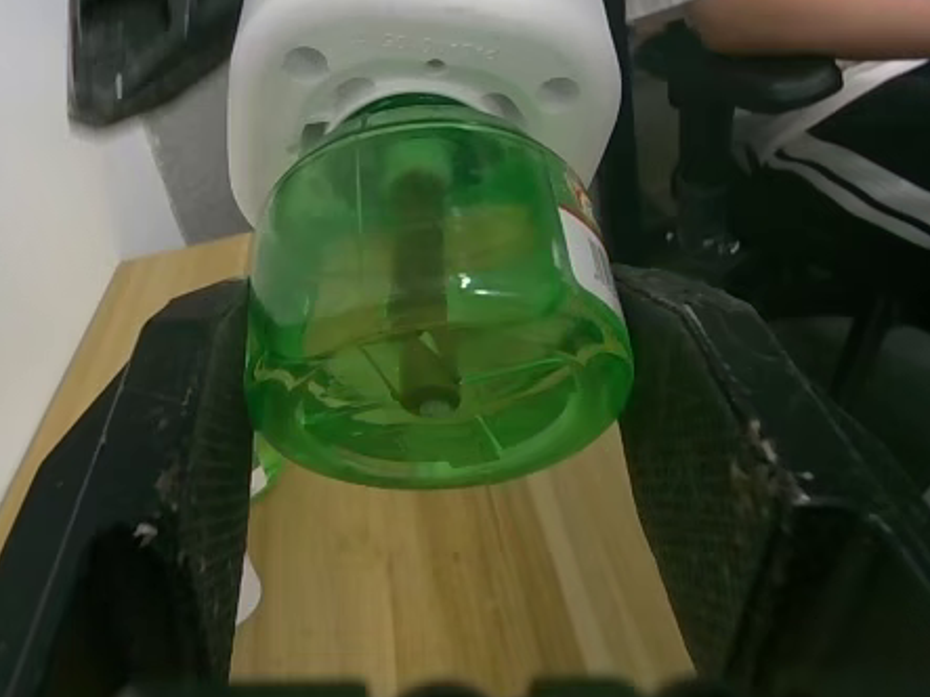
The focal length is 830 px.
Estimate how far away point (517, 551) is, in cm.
31.1
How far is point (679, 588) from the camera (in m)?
0.08
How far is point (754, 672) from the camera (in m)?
0.07
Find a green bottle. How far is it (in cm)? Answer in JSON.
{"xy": [446, 282], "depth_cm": 7.9}
